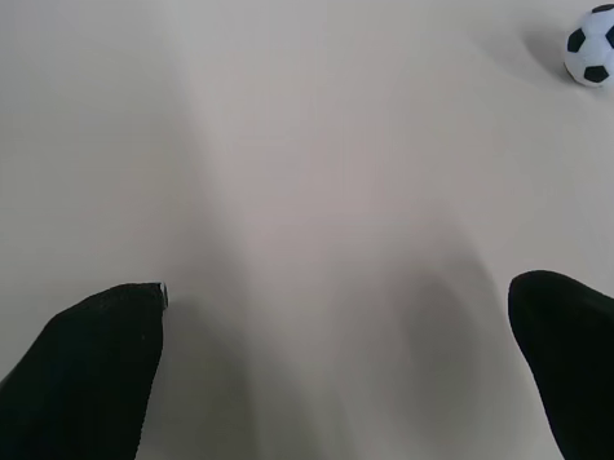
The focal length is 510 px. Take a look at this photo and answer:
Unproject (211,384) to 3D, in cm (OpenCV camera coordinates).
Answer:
(-1.9, 3.0, 9.8)

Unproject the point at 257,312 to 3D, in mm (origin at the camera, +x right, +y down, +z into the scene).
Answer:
(-10, 17, 106)

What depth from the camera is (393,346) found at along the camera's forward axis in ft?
0.345

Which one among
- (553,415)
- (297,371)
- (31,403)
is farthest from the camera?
(297,371)

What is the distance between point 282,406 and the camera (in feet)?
0.322

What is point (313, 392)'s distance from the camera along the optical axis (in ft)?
0.328

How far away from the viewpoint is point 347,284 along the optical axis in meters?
0.111

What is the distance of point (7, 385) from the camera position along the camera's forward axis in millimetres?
62

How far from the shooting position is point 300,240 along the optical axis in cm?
11.5

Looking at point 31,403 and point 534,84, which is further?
point 534,84

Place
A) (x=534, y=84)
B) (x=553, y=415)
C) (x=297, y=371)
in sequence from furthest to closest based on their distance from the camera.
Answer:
(x=534, y=84) → (x=297, y=371) → (x=553, y=415)

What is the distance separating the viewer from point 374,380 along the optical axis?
10.2 cm

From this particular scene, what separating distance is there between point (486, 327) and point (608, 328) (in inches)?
1.57

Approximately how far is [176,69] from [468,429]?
0.366ft

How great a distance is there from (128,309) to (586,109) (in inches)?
5.25

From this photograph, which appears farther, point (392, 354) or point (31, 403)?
point (392, 354)

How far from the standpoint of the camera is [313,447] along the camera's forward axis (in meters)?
0.096

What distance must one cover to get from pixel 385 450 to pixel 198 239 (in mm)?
59

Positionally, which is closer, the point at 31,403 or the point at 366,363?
the point at 31,403

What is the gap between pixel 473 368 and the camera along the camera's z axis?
0.103m

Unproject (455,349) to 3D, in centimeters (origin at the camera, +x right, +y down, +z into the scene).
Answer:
(3.1, 2.5, 10.5)

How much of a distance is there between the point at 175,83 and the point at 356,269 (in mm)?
67
